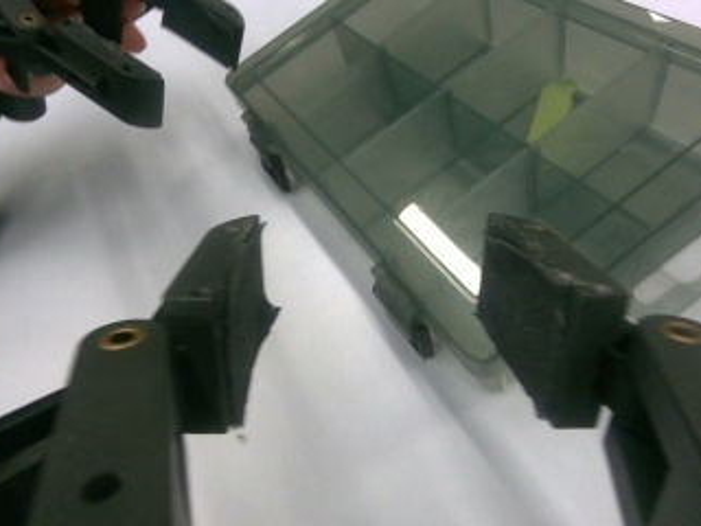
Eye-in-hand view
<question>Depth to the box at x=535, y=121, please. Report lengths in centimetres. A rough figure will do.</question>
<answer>The box at x=535, y=121 sits about 21 centimetres away.</answer>
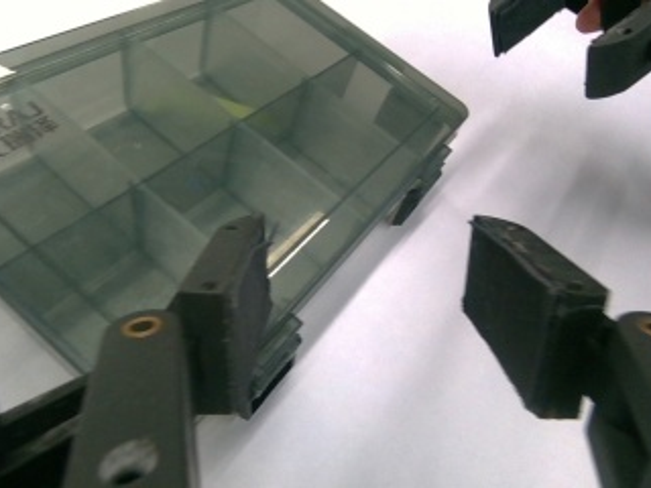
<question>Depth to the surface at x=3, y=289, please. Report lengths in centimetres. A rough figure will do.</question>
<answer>The surface at x=3, y=289 sits about 11 centimetres away.</answer>
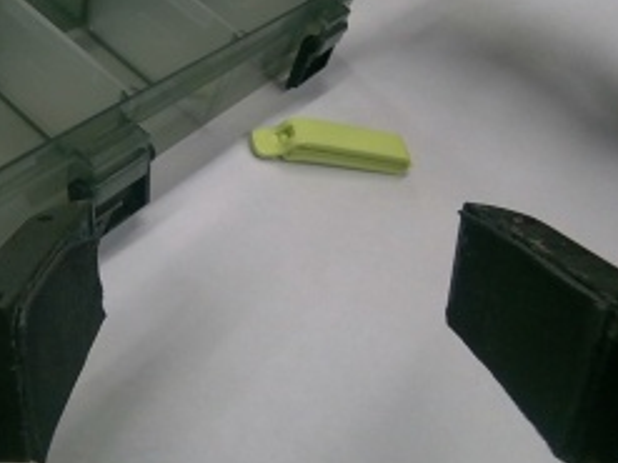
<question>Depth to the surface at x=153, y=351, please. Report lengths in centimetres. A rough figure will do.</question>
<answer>The surface at x=153, y=351 sits about 14 centimetres away.</answer>
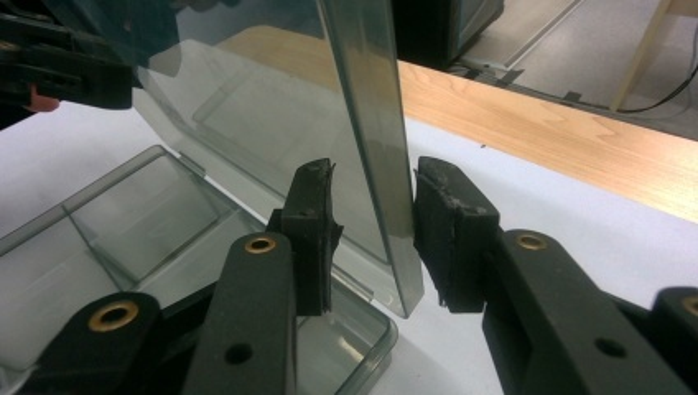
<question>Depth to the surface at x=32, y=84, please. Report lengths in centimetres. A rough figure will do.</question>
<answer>The surface at x=32, y=84 sits about 17 centimetres away.</answer>
